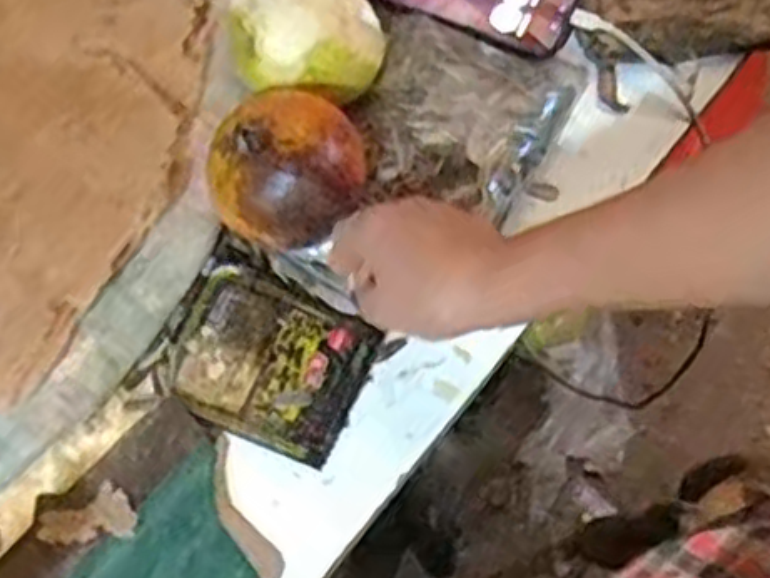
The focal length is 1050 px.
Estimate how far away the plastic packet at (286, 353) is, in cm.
61.0
